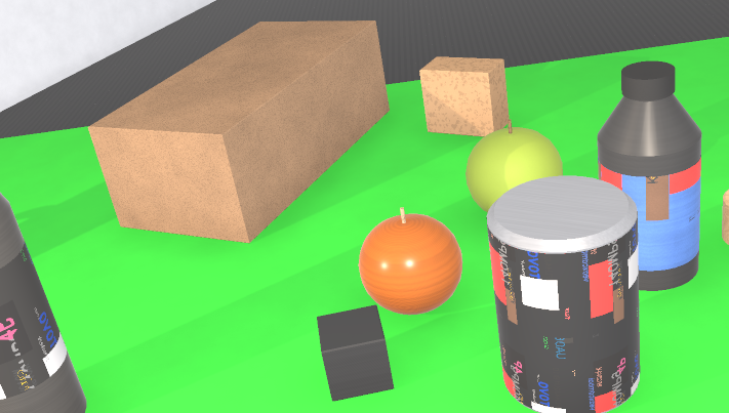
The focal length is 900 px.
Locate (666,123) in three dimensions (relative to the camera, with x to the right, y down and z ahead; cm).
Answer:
(17.4, -4.8, 51.5)

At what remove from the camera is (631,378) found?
0.467 m

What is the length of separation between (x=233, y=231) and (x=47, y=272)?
0.497 ft

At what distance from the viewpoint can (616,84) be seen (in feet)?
2.811

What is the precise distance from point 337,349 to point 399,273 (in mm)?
70

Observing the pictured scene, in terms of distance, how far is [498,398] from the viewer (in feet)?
1.619

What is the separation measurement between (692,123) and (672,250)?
0.078 meters

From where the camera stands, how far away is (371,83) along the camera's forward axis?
2.787ft

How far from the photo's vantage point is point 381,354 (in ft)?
1.644

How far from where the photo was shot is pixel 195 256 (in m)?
0.689

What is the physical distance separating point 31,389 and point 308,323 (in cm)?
17.4

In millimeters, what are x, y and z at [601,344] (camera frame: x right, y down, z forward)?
(118, 69, 444)

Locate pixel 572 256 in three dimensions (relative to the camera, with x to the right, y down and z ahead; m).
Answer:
(0.097, 0.023, 0.419)

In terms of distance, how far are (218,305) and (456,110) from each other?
29.9 cm

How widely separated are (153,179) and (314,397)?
0.878 feet

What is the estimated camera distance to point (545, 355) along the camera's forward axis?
450 millimetres

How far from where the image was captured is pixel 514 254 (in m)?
0.432

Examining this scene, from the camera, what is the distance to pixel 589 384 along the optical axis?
45.4cm
